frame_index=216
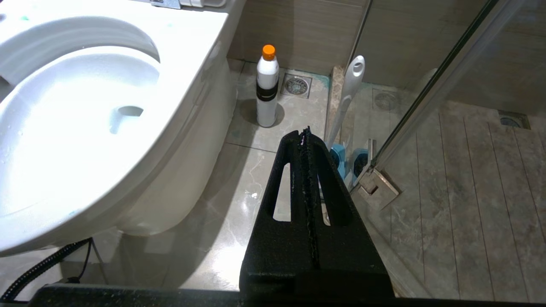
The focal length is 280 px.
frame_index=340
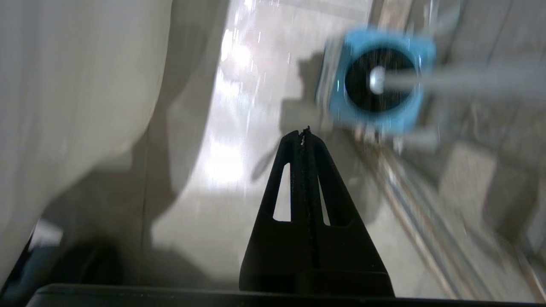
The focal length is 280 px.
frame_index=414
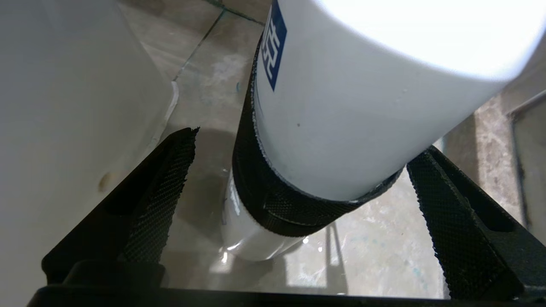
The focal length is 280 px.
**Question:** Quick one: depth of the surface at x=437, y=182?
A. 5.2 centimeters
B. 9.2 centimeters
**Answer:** B. 9.2 centimeters

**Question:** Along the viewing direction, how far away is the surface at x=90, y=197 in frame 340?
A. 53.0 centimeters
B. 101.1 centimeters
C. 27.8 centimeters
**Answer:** A. 53.0 centimeters

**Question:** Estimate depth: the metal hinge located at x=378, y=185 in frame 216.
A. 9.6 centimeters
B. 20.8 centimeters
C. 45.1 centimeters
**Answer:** C. 45.1 centimeters

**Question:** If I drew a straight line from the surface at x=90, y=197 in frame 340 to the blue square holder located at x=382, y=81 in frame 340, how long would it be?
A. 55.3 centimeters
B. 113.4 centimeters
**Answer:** A. 55.3 centimeters

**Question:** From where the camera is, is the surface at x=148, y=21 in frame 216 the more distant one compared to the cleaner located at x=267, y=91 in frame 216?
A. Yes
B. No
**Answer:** B. No

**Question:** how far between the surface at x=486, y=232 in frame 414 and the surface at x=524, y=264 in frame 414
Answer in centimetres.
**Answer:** 1.0 centimeters.

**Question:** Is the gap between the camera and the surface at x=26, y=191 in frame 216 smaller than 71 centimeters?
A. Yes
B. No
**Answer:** A. Yes

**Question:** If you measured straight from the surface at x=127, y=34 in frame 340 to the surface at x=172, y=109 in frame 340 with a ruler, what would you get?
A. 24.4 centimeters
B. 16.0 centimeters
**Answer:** B. 16.0 centimeters

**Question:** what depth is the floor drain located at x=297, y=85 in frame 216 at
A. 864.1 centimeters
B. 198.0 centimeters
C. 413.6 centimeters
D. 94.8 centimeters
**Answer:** D. 94.8 centimeters

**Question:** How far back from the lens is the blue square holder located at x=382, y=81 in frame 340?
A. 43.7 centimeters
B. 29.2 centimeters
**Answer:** B. 29.2 centimeters

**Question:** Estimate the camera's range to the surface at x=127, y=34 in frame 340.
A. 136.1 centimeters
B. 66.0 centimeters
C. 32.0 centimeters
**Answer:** C. 32.0 centimeters

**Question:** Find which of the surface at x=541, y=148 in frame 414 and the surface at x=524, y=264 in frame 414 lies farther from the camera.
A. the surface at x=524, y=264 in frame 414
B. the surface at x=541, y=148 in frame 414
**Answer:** B. the surface at x=541, y=148 in frame 414

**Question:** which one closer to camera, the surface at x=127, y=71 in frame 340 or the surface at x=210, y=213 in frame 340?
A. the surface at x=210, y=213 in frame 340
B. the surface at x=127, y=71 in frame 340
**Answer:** B. the surface at x=127, y=71 in frame 340

